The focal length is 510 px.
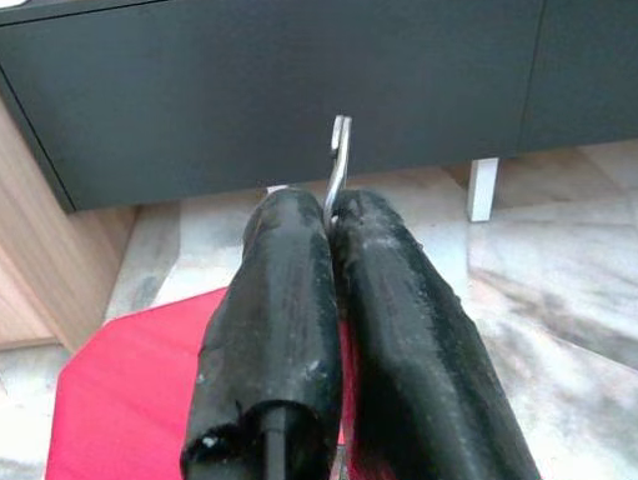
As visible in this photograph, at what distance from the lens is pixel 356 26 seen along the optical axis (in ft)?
2.23

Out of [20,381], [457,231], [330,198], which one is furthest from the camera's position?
[457,231]

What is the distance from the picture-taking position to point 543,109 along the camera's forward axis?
791 millimetres

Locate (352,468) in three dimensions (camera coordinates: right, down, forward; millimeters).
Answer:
(4, 30, 67)

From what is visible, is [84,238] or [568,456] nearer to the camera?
[568,456]

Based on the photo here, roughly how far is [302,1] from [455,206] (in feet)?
1.94

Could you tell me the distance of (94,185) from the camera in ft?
2.68

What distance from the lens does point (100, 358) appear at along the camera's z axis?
340 millimetres

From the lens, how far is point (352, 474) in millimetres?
68

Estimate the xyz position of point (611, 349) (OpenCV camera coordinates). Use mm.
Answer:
(454, 170, 812)

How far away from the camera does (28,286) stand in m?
0.73

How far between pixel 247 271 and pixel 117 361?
0.31 meters

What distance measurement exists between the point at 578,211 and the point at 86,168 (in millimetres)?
935

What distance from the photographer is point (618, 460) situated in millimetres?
695

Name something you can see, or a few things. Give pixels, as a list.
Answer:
- small metal hook (336,156)

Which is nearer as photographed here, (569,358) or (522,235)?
(569,358)

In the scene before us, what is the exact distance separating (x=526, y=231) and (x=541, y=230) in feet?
0.09

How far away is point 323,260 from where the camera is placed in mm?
67
